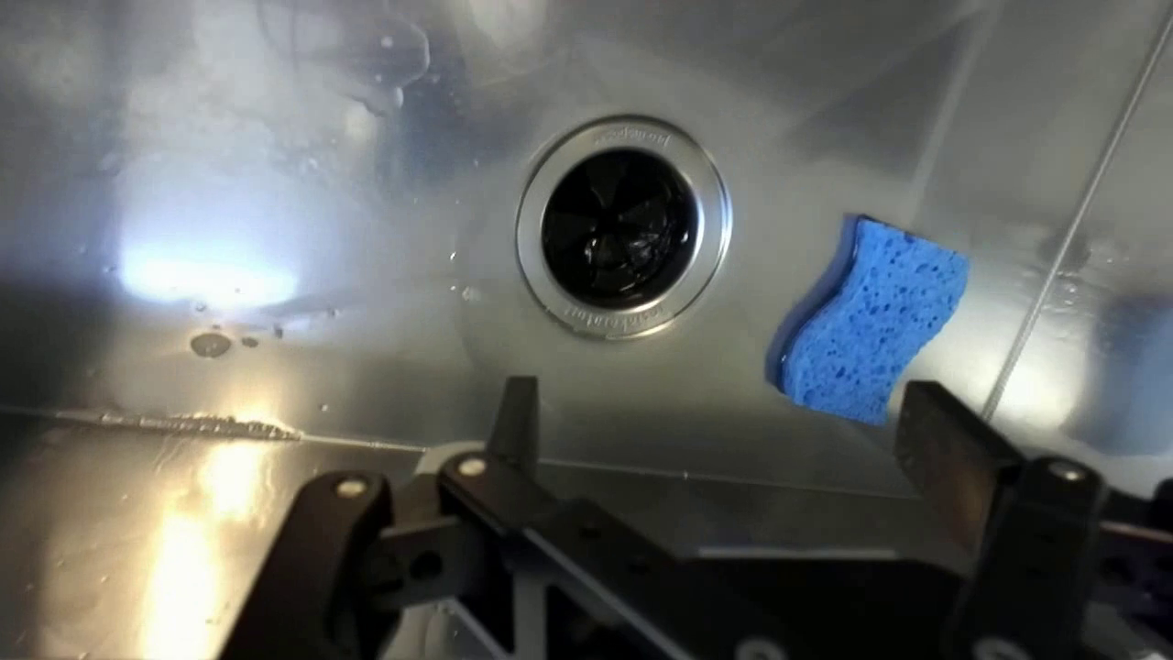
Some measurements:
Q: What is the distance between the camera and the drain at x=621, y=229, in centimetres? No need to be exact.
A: about 39 cm
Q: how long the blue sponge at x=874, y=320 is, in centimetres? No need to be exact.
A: about 11 cm
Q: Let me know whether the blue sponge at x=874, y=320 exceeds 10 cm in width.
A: no
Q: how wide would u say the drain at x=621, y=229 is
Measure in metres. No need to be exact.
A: about 0.12 m
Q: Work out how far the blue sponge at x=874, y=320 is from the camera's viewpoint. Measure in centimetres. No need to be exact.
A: about 39 cm
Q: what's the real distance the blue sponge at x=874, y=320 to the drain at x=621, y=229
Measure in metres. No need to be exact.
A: about 0.16 m
